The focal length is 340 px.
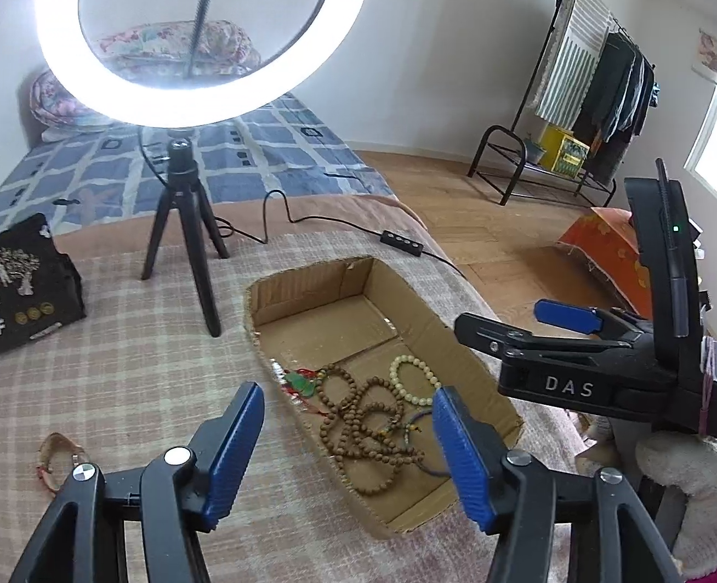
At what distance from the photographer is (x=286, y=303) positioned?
0.36m

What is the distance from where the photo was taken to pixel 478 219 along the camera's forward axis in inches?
58.10

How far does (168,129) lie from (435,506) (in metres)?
0.38

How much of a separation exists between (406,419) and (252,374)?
0.16m

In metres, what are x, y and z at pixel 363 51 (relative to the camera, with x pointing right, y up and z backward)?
(0.035, 1.166, -1.339)

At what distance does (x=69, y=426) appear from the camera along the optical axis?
0.694 feet

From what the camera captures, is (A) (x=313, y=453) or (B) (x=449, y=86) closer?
(A) (x=313, y=453)

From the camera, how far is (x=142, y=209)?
489 mm

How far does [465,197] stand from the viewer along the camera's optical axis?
5.344ft

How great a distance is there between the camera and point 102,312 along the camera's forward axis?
12.32 inches

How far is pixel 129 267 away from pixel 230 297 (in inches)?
6.10

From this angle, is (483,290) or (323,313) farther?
(483,290)

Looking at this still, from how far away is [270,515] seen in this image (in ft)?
0.73

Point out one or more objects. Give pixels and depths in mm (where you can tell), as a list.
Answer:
- open cardboard box (477, 364): 312 mm
- cream bead bracelet (416, 377)
- long brown bead necklace (371, 428)
- watch (56, 453)
- black tripod (188, 226): 293 mm

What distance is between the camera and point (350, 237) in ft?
1.71

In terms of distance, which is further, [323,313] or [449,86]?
[449,86]

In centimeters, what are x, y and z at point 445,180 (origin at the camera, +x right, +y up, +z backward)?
(47.6, 60.1, -172.4)

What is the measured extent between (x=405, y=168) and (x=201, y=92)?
1613 mm
